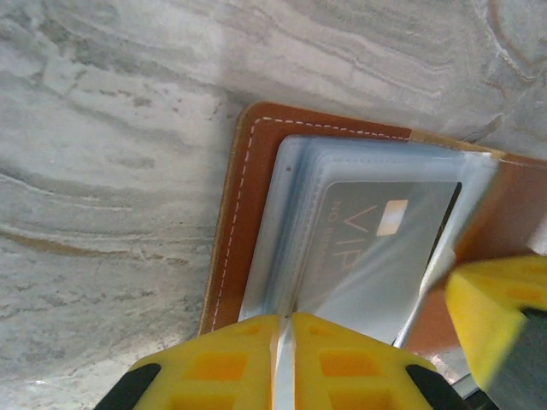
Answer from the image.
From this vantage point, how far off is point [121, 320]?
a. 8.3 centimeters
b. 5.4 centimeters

a

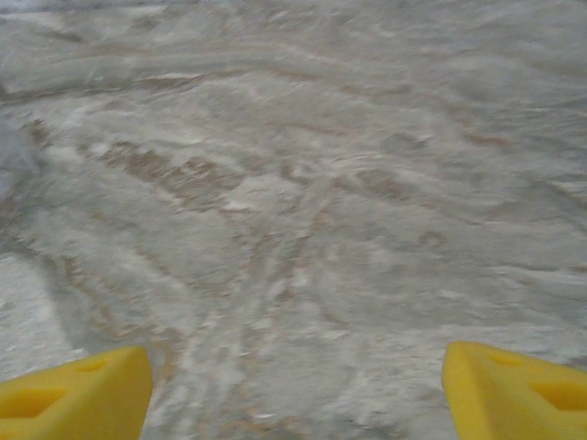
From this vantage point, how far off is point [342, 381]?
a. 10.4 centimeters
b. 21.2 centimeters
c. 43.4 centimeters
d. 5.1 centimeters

b

